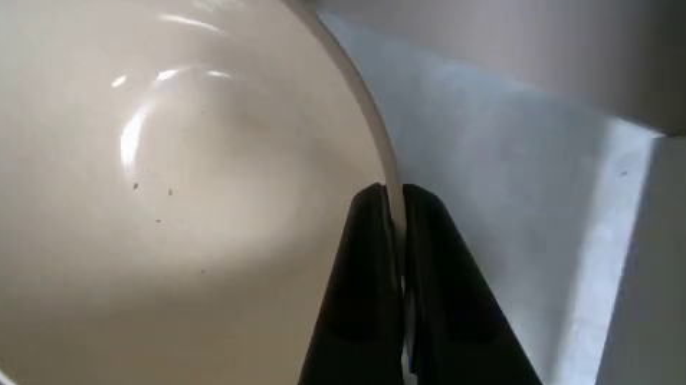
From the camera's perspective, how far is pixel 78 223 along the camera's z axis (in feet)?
0.56

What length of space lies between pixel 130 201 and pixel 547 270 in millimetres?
573

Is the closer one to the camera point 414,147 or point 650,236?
point 650,236

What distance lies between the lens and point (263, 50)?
0.498 feet

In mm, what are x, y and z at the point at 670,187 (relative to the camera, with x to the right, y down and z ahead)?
(328, -5, 457)

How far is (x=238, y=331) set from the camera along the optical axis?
16.8 centimetres

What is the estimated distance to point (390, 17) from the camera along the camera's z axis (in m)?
0.48

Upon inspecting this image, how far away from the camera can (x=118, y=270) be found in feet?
0.57

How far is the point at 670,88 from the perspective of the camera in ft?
1.50

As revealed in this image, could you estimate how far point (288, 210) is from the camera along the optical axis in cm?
17.3

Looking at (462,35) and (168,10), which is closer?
(168,10)

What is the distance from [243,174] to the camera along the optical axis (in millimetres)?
176

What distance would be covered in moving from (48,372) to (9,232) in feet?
0.16

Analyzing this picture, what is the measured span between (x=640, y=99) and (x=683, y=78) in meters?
0.04

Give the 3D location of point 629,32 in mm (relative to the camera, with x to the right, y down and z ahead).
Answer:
(280, -157, 454)

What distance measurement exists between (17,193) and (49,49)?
0.05 meters

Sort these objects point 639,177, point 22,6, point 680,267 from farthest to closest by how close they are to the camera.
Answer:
1. point 639,177
2. point 680,267
3. point 22,6

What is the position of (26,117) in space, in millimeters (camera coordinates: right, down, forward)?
(-104, -25, 159)

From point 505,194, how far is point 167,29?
1.764 feet

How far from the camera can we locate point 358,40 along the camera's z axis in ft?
2.01

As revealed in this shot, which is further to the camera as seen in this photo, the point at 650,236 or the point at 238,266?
the point at 650,236

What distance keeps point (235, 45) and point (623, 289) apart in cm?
52.4

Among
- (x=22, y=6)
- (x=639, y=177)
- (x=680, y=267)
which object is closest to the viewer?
(x=22, y=6)
